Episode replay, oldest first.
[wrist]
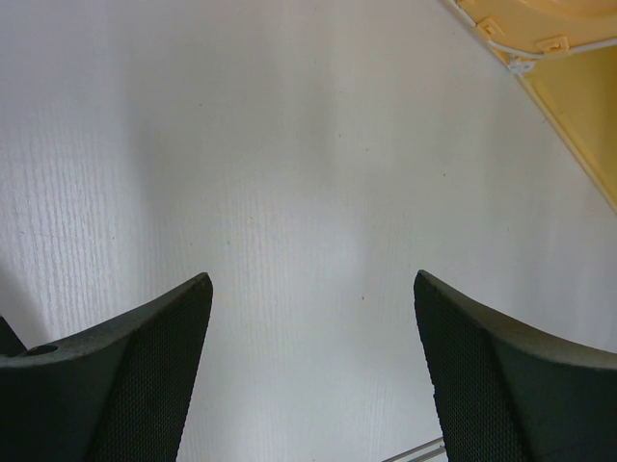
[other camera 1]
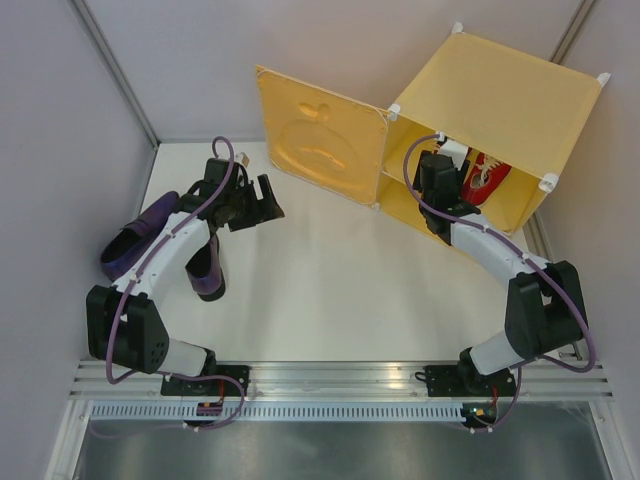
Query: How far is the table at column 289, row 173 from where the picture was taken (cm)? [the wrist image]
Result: 29.6
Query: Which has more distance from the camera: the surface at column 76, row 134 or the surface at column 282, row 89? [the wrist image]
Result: surface at column 282, row 89
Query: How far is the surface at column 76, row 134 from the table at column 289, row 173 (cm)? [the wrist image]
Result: 14.4
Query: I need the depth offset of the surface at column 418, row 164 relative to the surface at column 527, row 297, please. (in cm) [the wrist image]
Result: -11.6
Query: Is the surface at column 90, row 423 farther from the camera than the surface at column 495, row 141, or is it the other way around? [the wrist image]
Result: surface at column 495, row 141
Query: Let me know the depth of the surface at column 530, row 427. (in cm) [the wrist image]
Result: 6.9
